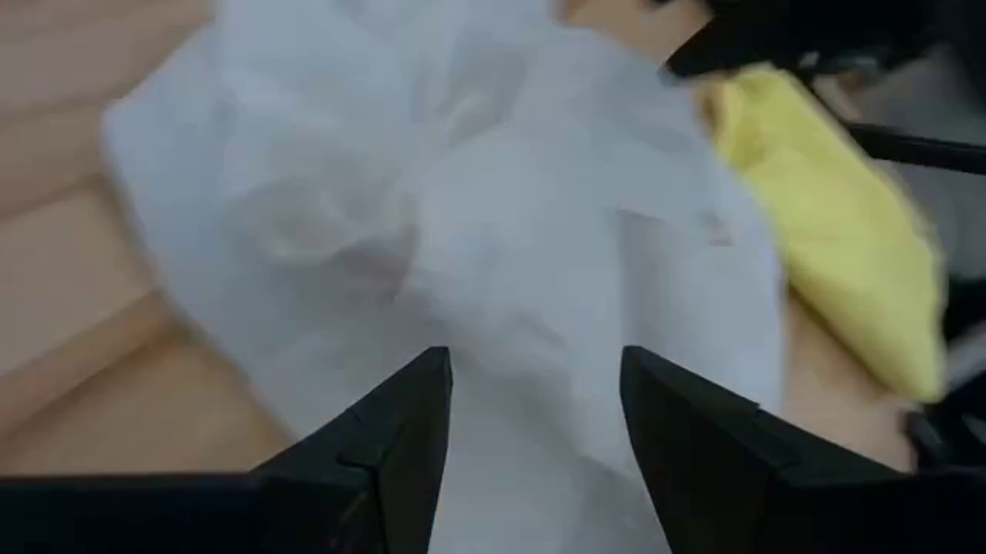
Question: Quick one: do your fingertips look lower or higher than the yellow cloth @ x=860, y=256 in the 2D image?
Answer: In the 2D image, the fingertips appear lower than the yellow cloth @ x=860, y=256.

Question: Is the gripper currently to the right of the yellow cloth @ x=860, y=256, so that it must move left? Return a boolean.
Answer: false

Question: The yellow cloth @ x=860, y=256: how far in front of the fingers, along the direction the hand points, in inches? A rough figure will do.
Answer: I'd say 11 inches.

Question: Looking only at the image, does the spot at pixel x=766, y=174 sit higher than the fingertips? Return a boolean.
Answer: True.

